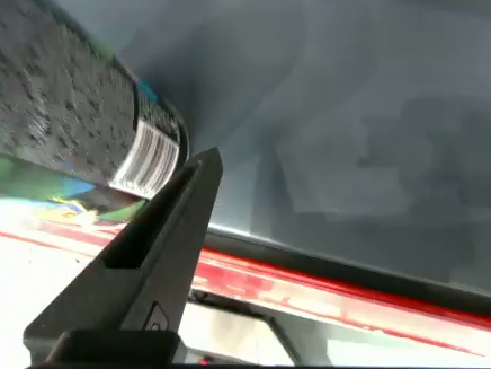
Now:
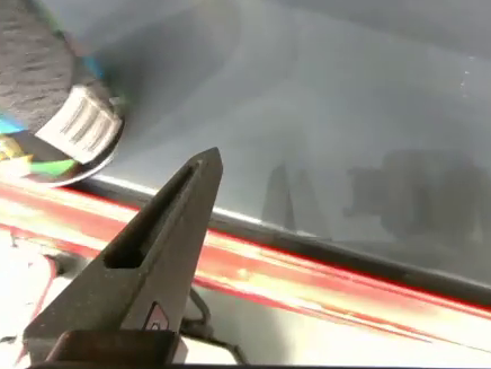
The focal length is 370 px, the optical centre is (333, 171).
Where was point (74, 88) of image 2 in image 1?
[140, 123]
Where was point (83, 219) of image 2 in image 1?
hidden
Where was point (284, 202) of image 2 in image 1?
[369, 225]
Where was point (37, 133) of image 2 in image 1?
[111, 184]
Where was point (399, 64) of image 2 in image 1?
[484, 53]
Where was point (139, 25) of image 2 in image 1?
[187, 29]
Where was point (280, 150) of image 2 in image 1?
[359, 165]
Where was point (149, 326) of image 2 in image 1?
on the gripper
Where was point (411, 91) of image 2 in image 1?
out of view
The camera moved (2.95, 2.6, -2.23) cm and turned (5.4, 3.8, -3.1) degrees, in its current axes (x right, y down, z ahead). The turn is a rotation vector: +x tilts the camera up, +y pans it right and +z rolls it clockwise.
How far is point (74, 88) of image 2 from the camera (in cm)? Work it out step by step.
Match in image 1: (140, 123)
Lens distortion: small
Without the rotation = (140, 123) rotated by (-5.4, -3.8, 3.1) degrees = (112, 146)
Parallax in y = 146 − 88 = 58 px
Pixels from centre = 146 − 171 = -25 px
Depth = (focal length × move down − pixels from centre × move ahead) ÷ parallax = (370 × 2.6 − (-25) × (-2.23)) ÷ 58 = (962 − 55.75) ÷ 58 = 906.25 ÷ 58 = 15.6 cm
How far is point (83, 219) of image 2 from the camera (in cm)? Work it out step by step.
Match in image 1: hidden, so can't triangulate
Estimated depth ≈ 19.7 cm
